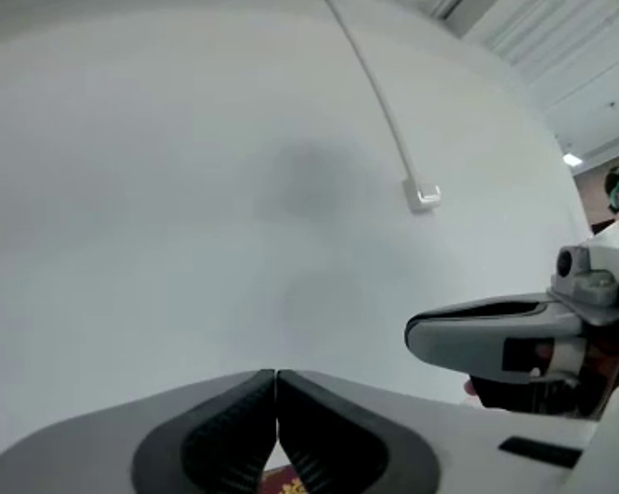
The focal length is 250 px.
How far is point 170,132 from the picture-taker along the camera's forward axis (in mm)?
456

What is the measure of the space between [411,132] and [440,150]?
0.119 m

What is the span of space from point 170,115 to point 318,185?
367 millimetres

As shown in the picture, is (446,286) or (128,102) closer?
(128,102)

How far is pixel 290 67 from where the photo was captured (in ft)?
2.010

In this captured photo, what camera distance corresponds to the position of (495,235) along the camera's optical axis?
78.2 centimetres

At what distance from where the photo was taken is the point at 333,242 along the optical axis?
539mm

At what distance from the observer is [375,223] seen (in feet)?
1.936

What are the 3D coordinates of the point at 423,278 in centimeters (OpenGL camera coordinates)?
(28.8, -7.9, -61.4)

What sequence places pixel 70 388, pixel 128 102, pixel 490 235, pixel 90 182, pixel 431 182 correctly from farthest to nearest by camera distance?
pixel 490 235 → pixel 431 182 → pixel 128 102 → pixel 90 182 → pixel 70 388

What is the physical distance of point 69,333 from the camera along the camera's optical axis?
314mm

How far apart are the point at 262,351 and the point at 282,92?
609 mm

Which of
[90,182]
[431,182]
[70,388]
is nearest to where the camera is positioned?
[70,388]

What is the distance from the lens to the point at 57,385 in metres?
0.284

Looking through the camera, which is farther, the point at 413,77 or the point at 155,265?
the point at 413,77

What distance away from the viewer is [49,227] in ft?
1.081

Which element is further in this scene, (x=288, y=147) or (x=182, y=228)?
(x=288, y=147)

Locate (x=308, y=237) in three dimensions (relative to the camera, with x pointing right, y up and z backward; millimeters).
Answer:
(-1, 21, -520)

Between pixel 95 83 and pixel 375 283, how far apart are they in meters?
0.817

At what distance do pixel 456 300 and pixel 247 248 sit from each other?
1.879 feet

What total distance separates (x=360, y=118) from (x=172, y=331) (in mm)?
688

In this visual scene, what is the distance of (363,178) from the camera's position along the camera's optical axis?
607 millimetres

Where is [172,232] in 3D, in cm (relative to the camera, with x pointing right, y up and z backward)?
(-25.3, 2.9, -42.1)
